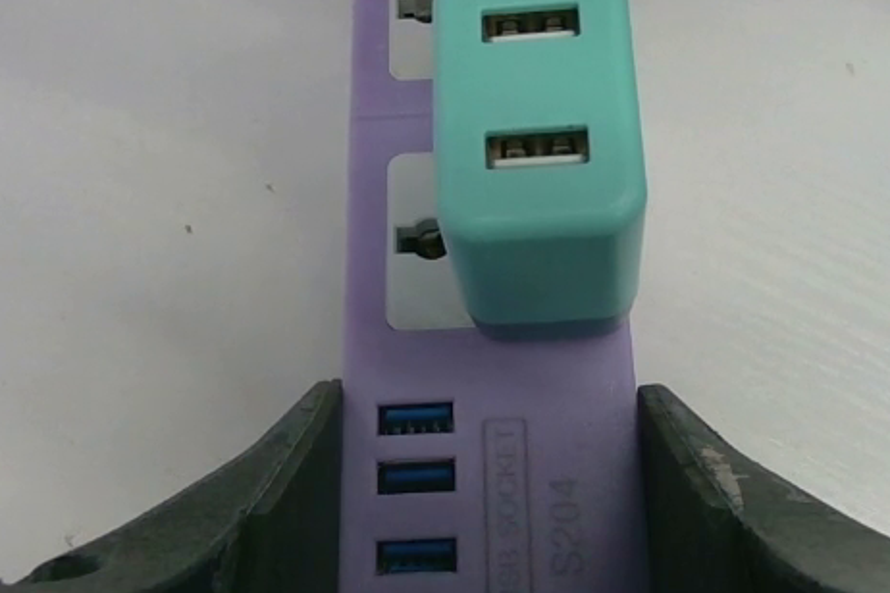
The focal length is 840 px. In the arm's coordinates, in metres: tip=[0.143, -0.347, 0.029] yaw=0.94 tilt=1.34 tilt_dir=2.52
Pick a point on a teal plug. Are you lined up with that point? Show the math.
Teal plug: pixel (542, 162)
Spot straight below the gripper: (501, 403)
Offset right in the image ~ 0.008 m
Offset up in the image ~ 0.010 m
Image right, in the arm's axes = (cos(yaw), sin(yaw)) = (cos(0.94), sin(0.94)) = (0.590, 0.808)
Image up, in the arm's axes = (-sin(yaw), cos(yaw)) = (-0.808, 0.590)
Move = offset right * image right + offset up * image up = 0.008 * (0.590, 0.808) + 0.010 * (-0.808, 0.590) = (-0.003, 0.012) m
Target = tip + move = (0.143, -0.347) + (-0.003, 0.012) = (0.140, -0.335) m
Length of the move = sqrt((-0.003)**2 + 0.012**2) = 0.012 m
Lined up (within 0.02 m)? 0.012 < 0.02, so yes
